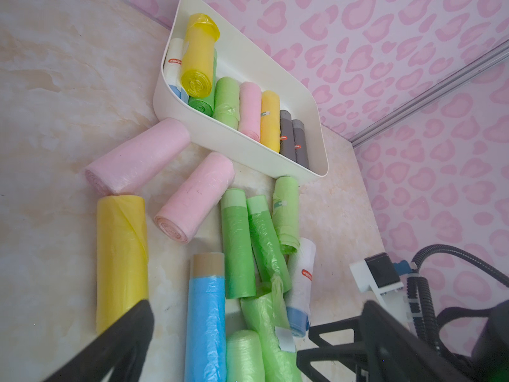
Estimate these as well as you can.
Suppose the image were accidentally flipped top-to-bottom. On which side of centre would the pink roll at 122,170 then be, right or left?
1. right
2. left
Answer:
2. left
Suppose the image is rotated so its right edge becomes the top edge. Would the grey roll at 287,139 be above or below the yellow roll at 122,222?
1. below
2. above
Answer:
2. above
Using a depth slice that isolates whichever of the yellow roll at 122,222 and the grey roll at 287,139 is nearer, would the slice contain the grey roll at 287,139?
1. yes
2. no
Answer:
2. no
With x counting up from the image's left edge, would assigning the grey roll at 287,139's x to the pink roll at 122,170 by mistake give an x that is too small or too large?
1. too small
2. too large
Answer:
2. too large
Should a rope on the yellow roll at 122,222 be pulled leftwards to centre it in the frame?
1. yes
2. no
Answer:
2. no
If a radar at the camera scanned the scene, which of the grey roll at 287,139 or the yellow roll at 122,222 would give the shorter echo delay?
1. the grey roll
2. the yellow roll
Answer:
2. the yellow roll
